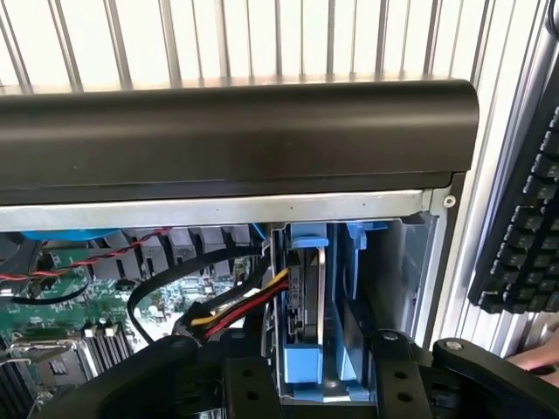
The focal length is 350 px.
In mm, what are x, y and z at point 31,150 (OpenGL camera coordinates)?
(-89, 22, -121)

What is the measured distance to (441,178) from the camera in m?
0.130

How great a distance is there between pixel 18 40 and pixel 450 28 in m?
0.331

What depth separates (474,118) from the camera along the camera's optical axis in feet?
0.398

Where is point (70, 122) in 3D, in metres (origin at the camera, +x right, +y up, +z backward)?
(-0.074, 0.032, -0.120)

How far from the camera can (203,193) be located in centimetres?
13.0

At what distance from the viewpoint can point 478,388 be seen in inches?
3.54

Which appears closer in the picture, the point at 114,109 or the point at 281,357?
the point at 114,109

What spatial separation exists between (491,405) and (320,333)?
0.346 ft

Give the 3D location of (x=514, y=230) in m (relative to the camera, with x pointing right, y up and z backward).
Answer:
(0.213, -0.015, -0.308)

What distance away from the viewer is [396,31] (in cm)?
26.6

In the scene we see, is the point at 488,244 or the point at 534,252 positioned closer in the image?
the point at 534,252

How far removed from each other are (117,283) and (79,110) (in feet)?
0.793

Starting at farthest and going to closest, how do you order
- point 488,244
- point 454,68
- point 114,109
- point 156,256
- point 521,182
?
point 488,244 → point 521,182 → point 454,68 → point 156,256 → point 114,109

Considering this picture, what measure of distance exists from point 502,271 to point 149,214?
1.071 feet

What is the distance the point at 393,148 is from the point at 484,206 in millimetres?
260

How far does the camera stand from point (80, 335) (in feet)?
1.163

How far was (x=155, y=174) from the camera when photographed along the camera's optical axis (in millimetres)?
125

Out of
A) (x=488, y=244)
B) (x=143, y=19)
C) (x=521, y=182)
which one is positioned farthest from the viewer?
(x=488, y=244)

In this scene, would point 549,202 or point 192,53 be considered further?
point 549,202

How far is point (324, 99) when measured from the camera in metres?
0.122

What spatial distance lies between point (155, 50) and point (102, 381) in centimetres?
25.5

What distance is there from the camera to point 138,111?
0.121 meters
